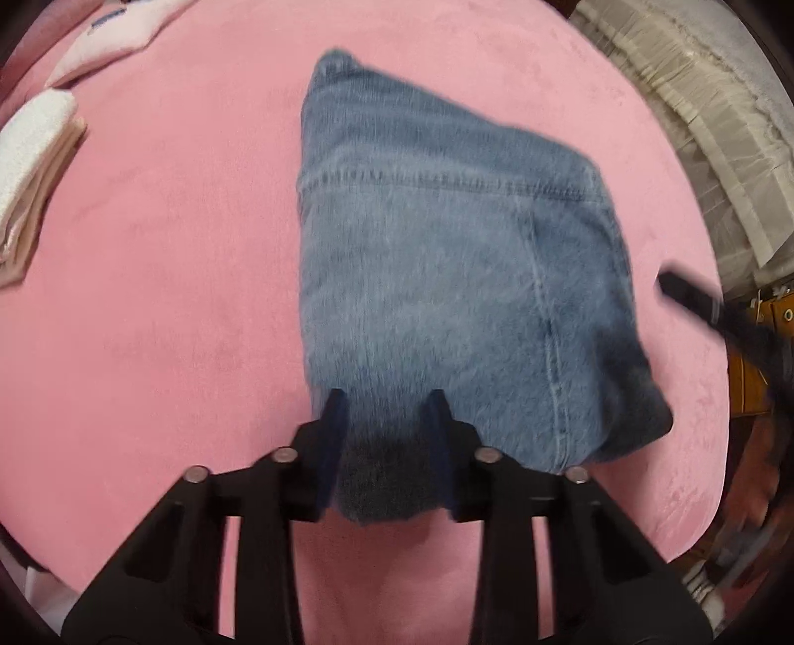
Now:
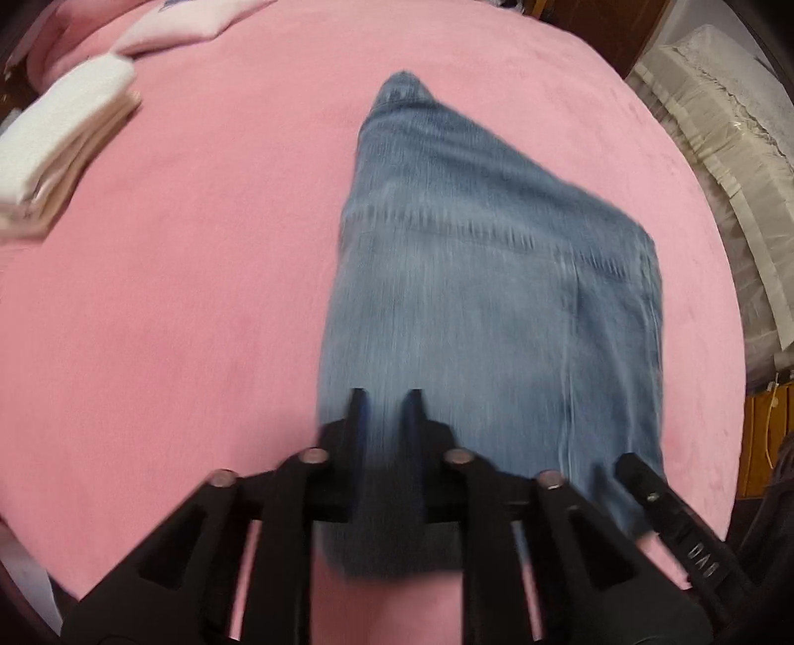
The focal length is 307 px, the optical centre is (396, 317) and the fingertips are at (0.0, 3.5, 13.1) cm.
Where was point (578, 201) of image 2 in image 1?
[520, 139]
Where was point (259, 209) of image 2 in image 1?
[220, 201]
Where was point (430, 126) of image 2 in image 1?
[368, 92]
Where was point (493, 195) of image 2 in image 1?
[438, 144]
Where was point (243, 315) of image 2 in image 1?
[220, 302]
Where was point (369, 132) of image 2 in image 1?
[312, 106]
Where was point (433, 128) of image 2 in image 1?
[371, 93]
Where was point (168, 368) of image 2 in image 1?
[163, 365]
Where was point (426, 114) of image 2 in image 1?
[363, 82]
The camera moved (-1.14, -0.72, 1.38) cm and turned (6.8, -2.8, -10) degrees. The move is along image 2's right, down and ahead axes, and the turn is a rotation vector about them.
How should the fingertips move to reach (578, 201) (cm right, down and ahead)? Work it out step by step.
In image 1: (520, 139)
Lens distortion: too large to triangulate
Depth ≈ 19.5 cm
Right of the camera ≈ 14.2 cm
Down from the camera ≈ -9.0 cm
Offset = (right, down, depth) - fingertips = (14.2, -9.0, 19.5) - (0.0, 3.5, 13.1) = (14.2, -12.5, 6.4) cm
Is that point where the fingertips would close? no
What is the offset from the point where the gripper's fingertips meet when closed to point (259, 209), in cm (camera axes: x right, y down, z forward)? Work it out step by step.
In image 1: (220, 201)
Lens distortion: too large to triangulate
Depth ≈ 20.4 cm
Right of the camera ≈ -10.2 cm
Down from the camera ≈ -8.2 cm
Offset = (right, down, depth) - fingertips = (-10.2, -8.2, 20.4) - (0.0, 3.5, 13.1) = (-10.2, -11.7, 7.3) cm
Is that point where the fingertips would close? no
